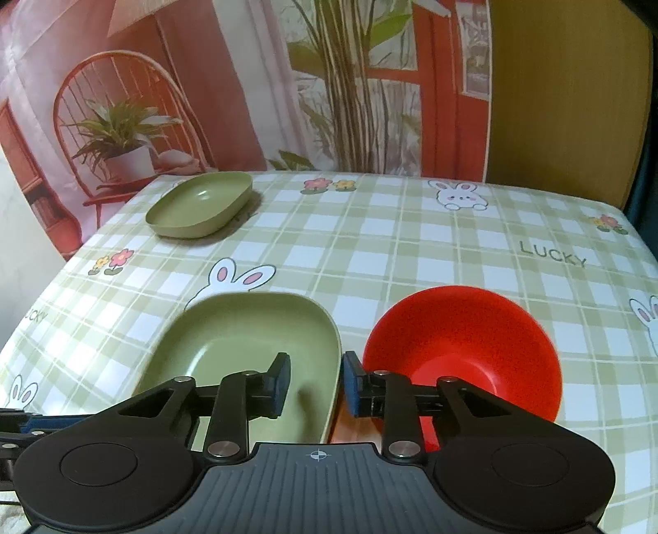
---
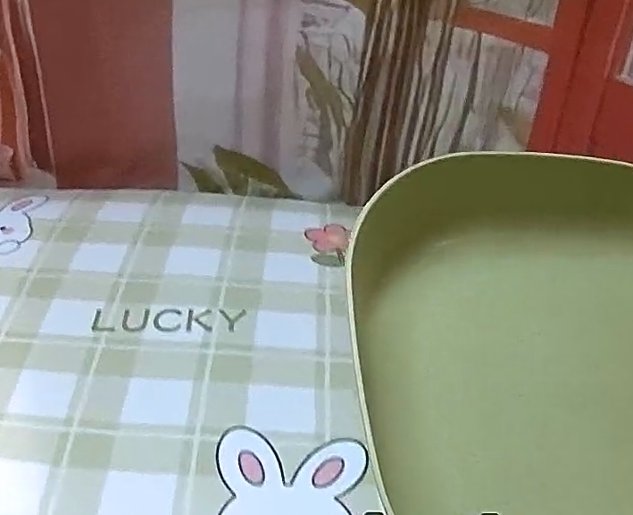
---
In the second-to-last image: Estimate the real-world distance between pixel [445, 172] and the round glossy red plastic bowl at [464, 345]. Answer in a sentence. Measured point to point, pixel [445, 172] and the round glossy red plastic bowl at [464, 345] are 13.9 inches apart.
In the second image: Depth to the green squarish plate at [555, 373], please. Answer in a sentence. The camera is separated from the green squarish plate at [555, 373] by 7.5 inches.
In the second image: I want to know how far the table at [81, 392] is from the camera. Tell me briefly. The depth of the table at [81, 392] is 13.4 inches.
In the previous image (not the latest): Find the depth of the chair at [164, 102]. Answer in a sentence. Along the camera's viewing axis, the chair at [164, 102] is 17.9 inches out.
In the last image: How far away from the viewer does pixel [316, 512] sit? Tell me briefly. Pixel [316, 512] lies at roughly 11.4 inches from the camera.
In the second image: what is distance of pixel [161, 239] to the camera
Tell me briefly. Pixel [161, 239] lies at roughly 18.2 inches from the camera.
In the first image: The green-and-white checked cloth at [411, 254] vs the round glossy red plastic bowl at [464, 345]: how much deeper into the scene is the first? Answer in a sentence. Relative to the camera, the green-and-white checked cloth at [411, 254] is deeper than the round glossy red plastic bowl at [464, 345] by 4.2 inches.
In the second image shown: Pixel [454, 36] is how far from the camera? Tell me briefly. The range from the camera to pixel [454, 36] is 18.8 inches.
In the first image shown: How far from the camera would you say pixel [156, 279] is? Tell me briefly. Pixel [156, 279] appears at a camera distance of 13.0 inches.
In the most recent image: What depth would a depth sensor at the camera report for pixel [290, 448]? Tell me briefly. The distance from the camera to pixel [290, 448] is 12.7 inches.
